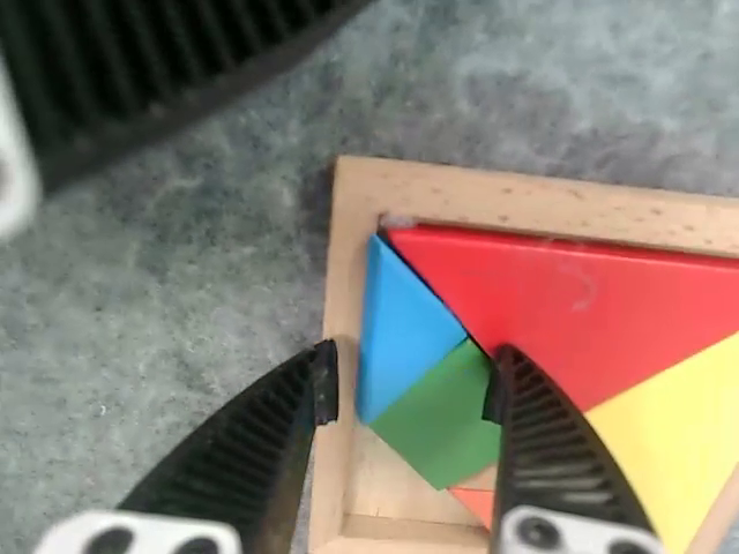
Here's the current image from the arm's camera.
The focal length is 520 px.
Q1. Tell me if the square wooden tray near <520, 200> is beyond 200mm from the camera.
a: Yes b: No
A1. b

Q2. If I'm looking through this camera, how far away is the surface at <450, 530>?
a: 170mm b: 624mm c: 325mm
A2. a

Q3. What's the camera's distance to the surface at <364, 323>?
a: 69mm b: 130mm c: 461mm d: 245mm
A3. b

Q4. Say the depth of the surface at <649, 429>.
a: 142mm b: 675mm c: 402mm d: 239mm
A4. a

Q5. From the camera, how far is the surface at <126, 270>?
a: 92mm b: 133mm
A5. b

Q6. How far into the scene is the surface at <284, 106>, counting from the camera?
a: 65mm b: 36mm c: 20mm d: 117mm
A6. d

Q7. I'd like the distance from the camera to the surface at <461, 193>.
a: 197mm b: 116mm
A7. b

